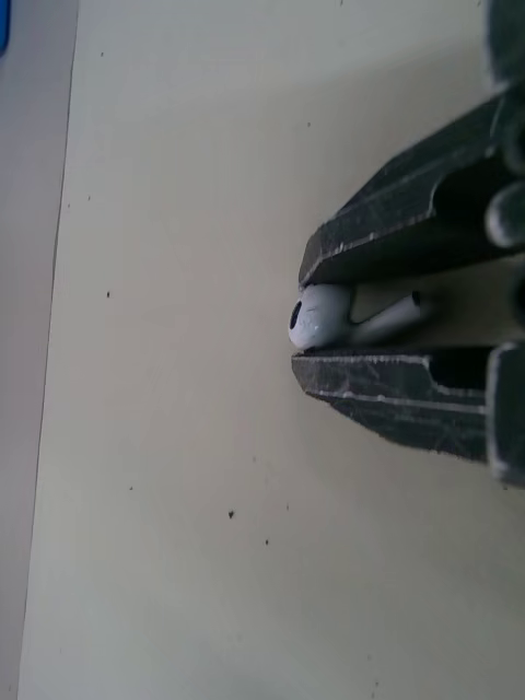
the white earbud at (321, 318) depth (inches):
3.6
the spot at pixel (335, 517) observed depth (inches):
3.9
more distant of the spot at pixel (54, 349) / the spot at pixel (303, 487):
spot at pixel (54, 349)
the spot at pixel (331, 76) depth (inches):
4.1
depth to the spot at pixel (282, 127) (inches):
4.4
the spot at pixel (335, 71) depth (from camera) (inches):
4.1
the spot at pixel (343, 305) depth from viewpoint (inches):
3.6
